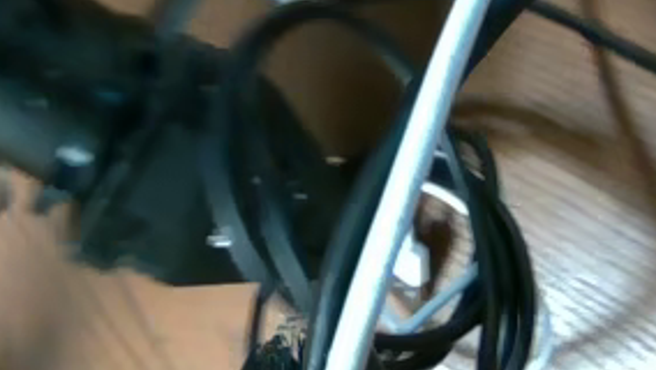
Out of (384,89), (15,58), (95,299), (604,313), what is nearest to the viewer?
(15,58)

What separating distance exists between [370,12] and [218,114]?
11.0cm

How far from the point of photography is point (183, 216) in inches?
7.99

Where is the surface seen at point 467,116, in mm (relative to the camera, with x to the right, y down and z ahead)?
(47, -23, 254)

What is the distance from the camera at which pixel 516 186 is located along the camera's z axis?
244mm

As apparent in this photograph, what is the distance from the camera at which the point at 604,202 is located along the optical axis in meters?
0.227

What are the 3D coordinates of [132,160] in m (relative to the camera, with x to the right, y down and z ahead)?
(-0.050, -0.006, 0.188)

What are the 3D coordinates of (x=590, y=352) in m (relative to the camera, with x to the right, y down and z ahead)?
(0.078, 0.049, 0.229)

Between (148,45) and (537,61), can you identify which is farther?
(537,61)

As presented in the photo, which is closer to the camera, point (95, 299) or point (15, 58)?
point (15, 58)

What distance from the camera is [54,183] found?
0.203 metres

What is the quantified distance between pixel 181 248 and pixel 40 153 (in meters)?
0.046

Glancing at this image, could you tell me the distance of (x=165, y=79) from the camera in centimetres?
19.4

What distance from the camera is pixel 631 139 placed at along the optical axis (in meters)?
0.222

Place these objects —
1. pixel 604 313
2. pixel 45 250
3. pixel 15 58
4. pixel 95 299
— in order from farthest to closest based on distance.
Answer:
pixel 45 250 > pixel 95 299 > pixel 604 313 > pixel 15 58

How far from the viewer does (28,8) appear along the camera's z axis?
0.631 ft

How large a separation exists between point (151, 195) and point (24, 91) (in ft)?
0.140

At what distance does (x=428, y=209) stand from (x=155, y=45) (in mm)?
111

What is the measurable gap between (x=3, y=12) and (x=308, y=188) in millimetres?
95

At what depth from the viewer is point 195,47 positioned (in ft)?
0.648

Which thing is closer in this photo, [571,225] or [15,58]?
[15,58]

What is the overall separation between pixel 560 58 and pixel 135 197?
0.136m

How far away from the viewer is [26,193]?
42.8 cm
